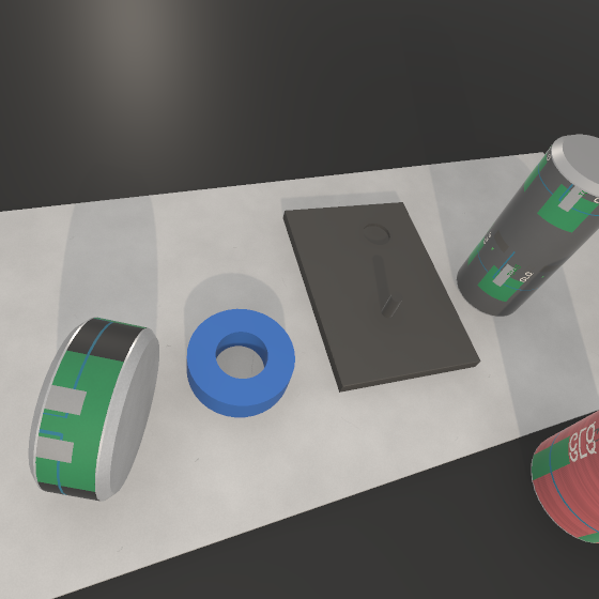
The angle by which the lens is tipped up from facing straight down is 35 degrees.
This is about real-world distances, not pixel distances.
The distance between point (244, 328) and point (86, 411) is 12 cm.
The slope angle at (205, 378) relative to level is 0 degrees.
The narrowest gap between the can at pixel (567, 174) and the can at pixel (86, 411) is 23 cm.
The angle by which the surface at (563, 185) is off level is 90 degrees.
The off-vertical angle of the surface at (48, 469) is 26 degrees.
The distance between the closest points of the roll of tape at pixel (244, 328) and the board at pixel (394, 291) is 3 cm.
